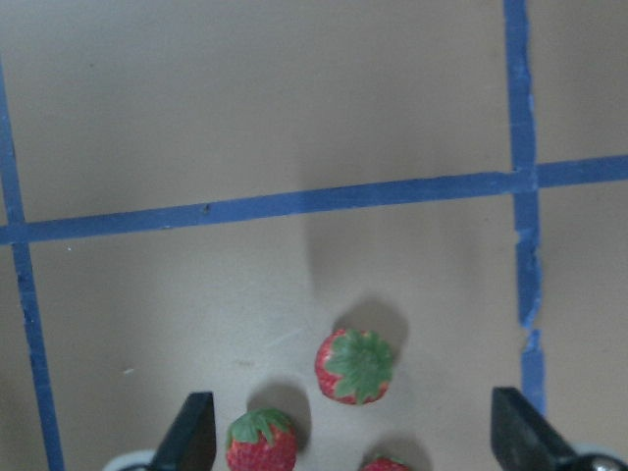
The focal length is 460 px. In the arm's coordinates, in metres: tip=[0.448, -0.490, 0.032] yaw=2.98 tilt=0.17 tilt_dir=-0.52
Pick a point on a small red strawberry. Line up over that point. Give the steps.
Small red strawberry: pixel (354, 358)
Going straight down, the gripper lands at: (354, 381)
Offset right in the picture ~ 0.001 m
Offset up in the picture ~ 0.009 m
Picture right, in the arm's axes = (cos(yaw), sin(yaw)) = (cos(2.98), sin(2.98)) = (-0.987, 0.161)
Picture up, in the arm's axes = (-sin(yaw), cos(yaw)) = (-0.161, -0.987)
Move = offset right * picture right + offset up * picture up = 0.001 * (-0.987, 0.161) + 0.009 * (-0.161, -0.987) = (-0.002, -0.009) m
Target = tip + move = (0.448, -0.490) + (-0.002, -0.009) = (0.446, -0.499) m
Length of the move = sqrt((-0.002)**2 + (-0.009)**2) = 0.009 m
Already lined up (within 0.02 m)? 0.009 < 0.02, so yes
